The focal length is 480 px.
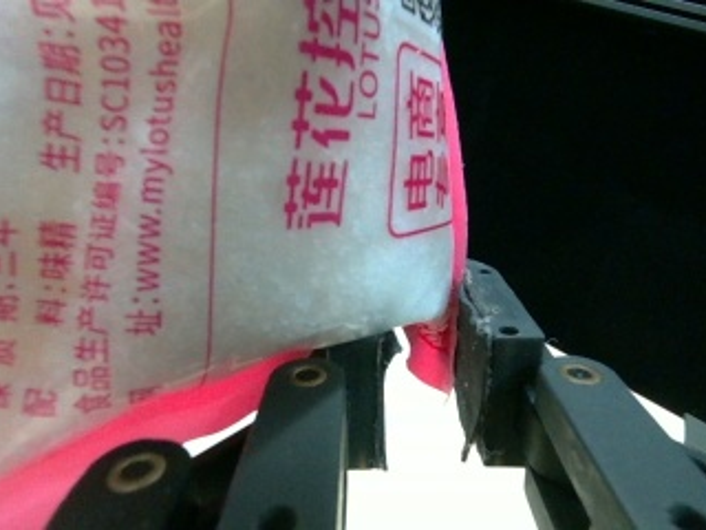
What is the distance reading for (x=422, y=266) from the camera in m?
0.084

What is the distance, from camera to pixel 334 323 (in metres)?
0.079

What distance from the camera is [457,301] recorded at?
0.304 ft

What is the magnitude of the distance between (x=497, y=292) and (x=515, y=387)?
0.067ft

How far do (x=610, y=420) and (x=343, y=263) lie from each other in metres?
0.044

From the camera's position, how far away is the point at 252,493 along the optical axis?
52 mm

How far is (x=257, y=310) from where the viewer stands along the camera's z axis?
0.074 m

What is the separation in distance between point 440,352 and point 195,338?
0.162ft

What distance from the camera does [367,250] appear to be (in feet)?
0.254

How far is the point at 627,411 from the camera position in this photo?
0.062 m

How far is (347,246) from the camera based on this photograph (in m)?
0.076

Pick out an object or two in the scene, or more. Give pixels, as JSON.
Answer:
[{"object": "packet", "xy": [182, 199]}]

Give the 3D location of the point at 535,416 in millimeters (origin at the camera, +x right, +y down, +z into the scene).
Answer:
(29, 24, 74)

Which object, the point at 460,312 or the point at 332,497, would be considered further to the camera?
the point at 460,312

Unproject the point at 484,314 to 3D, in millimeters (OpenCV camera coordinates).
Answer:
(23, 9, 82)

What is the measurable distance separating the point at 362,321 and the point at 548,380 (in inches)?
1.21

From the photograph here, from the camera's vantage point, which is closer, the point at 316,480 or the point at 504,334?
the point at 316,480
